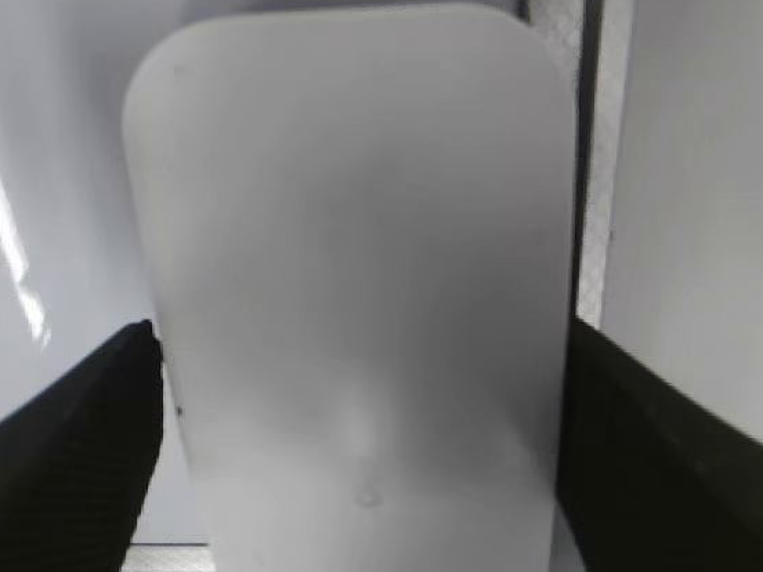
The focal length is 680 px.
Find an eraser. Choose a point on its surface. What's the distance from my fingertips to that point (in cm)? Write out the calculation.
Where the fingertips would meet: at (347, 363), depth: about 12.1 cm
Eraser: at (351, 272), depth: about 9.6 cm
Ahead = object depth - fingertip depth = 9.6 - 12.1 = -2.5 cm
Right of the fingertips: about 0.1 cm
Down from the fingertips: about -1.8 cm
Total distance = sqrt(ahead^2 + right^2 + down^2) = sqrt((-2.5)^2 + 0.1^2 + (-1.8)^2) = 3.1 cm
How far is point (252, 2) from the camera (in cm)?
11.9
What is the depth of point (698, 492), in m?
0.072
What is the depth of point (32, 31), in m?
0.124
